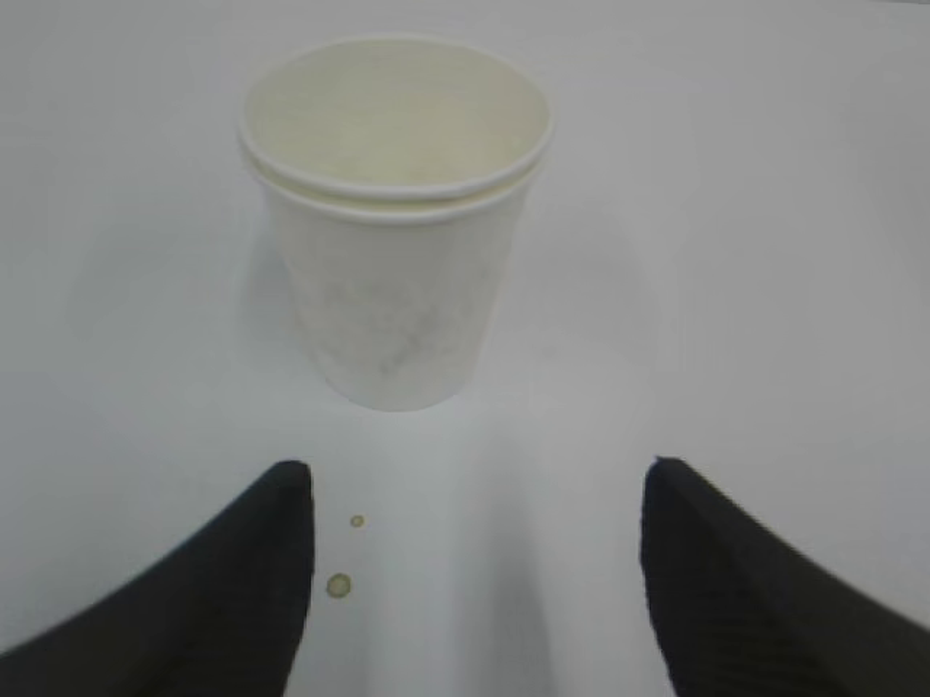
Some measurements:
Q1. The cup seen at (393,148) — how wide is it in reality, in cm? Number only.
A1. 6.8

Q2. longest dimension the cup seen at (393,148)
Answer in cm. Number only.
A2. 9.8

